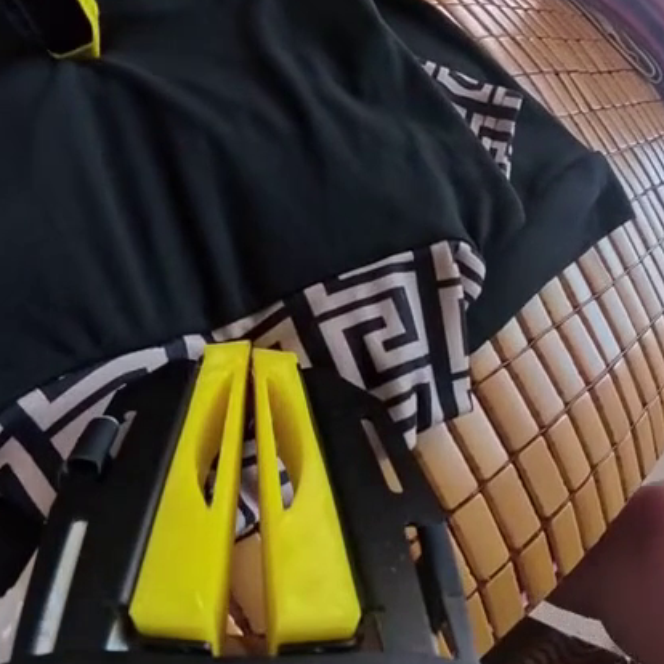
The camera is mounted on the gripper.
> I want to know how far pixel column 352, row 313 is from the camera.
8.4 inches
> Judging from the image, how far is pixel column 483, row 404 from pixel column 448, row 151?
6.0 inches
> What depth does the camera see pixel column 605, row 116 at?
14.9 inches
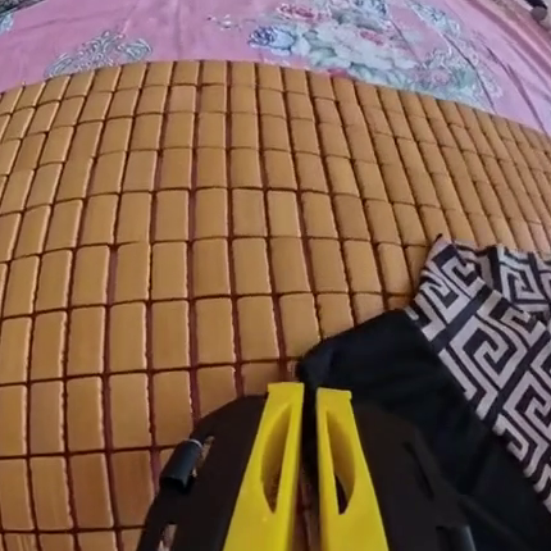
> I want to know how far pixel column 414, row 392 is from the camera.
7.5 inches
> Judging from the image, how far is pixel column 414, row 392 from pixel column 113, row 168?
9.9 inches
> What depth does the camera see pixel column 496, row 285 at?
9.4 inches
